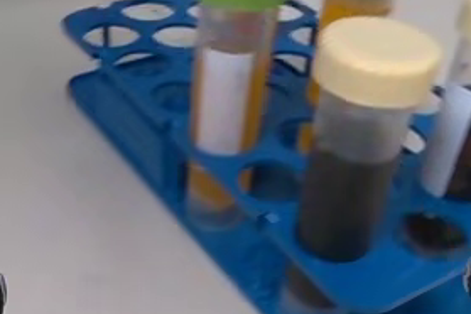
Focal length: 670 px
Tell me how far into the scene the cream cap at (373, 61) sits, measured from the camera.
182 millimeters

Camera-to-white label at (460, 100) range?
235 millimeters

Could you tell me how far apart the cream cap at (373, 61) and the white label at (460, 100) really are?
70 millimeters

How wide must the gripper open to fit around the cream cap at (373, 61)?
32 millimeters

